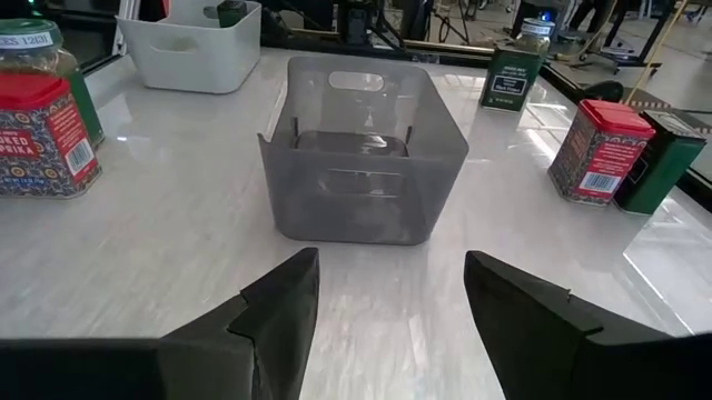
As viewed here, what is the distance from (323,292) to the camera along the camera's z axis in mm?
247

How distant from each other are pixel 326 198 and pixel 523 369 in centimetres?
18.8

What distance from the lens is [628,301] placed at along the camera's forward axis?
0.880ft

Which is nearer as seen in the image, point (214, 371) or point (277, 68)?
point (214, 371)

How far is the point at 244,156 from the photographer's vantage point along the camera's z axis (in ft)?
1.25

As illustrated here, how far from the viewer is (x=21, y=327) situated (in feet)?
0.68

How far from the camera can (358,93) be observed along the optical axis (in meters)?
0.39

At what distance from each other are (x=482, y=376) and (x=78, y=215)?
12.48 inches

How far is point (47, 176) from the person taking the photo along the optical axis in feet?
0.92

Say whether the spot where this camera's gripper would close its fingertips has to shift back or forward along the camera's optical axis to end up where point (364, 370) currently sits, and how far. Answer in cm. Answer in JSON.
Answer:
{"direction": "forward", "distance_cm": 9.7}

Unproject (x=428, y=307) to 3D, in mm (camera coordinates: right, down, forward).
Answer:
(49, 71, 246)

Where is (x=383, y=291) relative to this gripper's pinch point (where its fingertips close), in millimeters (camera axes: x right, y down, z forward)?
(8, 44, 143)

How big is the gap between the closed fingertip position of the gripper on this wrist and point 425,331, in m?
0.14

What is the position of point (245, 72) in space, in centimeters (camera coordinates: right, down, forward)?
(-16.8, -19.6, 54.5)

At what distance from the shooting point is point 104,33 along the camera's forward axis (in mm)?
716

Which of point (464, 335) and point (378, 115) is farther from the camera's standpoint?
point (378, 115)

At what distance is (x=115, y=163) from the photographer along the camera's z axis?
0.34 meters

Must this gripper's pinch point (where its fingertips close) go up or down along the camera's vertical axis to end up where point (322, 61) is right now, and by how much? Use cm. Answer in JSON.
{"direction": "up", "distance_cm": 16.3}

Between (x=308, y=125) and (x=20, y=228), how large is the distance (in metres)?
0.26

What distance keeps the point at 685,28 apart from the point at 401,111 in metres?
5.36

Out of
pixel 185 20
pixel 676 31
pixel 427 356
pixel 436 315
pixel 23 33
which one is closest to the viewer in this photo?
pixel 427 356

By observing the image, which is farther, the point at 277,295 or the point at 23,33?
the point at 23,33

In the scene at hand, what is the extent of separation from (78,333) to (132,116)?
299mm

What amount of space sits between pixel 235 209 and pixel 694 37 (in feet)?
17.95

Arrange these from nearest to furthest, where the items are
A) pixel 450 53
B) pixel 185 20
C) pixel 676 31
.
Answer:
pixel 185 20, pixel 450 53, pixel 676 31

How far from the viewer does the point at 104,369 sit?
0.04 metres

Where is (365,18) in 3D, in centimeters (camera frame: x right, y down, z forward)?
(1.7, -34.9, 68.1)
